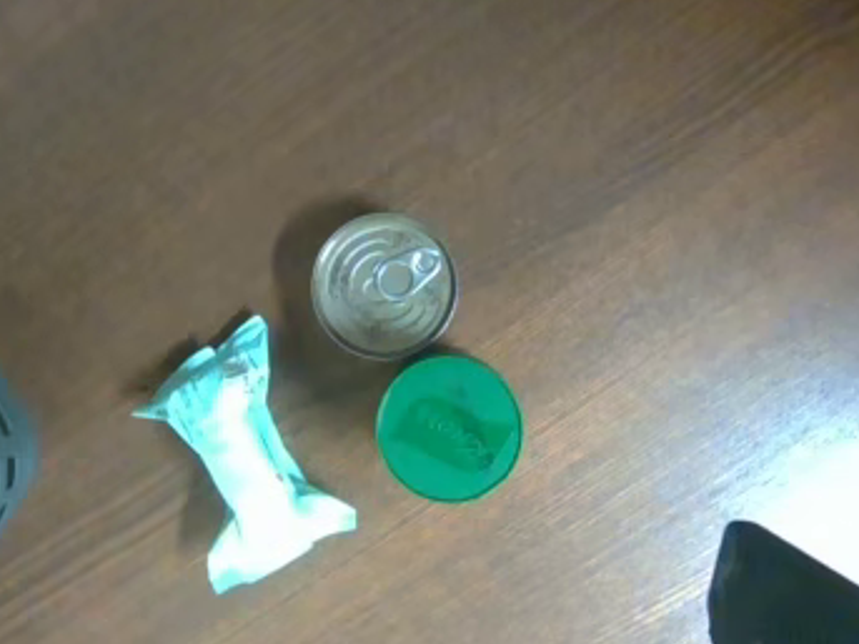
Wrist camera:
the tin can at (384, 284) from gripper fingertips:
13.1 inches
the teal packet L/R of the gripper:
left
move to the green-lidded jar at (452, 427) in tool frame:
right 1.9 inches, down 5.7 inches, forward 9.0 inches
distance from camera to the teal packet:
16.6 inches
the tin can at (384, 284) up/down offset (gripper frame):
down 4.5 inches
